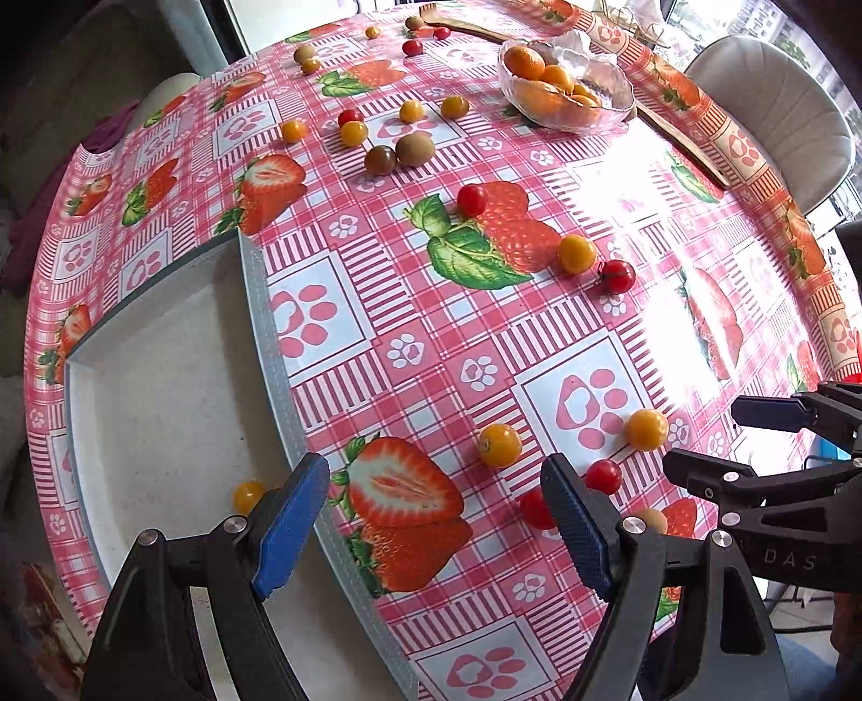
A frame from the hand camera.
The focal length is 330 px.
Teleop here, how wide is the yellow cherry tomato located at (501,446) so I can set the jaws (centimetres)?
Close to 2.2 cm.
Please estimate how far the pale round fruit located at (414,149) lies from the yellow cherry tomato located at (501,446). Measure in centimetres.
Straight line: 19.2 cm.
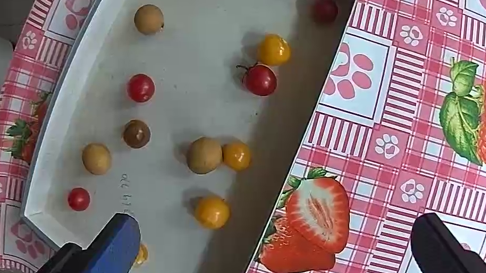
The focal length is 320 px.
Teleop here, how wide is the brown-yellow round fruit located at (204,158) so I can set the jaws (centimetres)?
Close to 2.6 cm.
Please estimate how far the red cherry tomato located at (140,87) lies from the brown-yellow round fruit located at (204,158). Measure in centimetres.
Straight line: 7.9 cm.
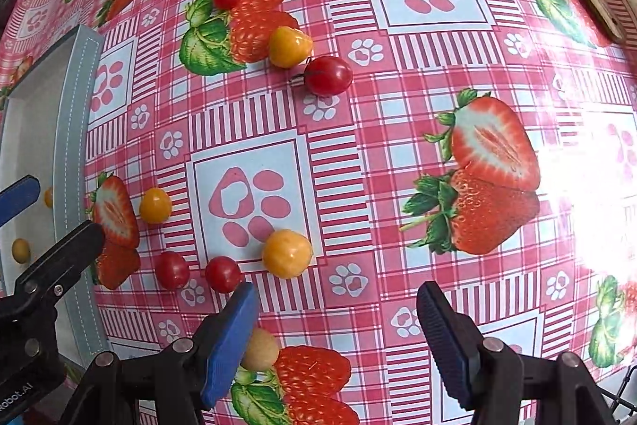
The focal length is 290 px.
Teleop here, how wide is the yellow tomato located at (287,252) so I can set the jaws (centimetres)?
Close to 2.3 cm.
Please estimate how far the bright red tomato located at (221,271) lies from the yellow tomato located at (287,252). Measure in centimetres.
Straight line: 3.9 cm.
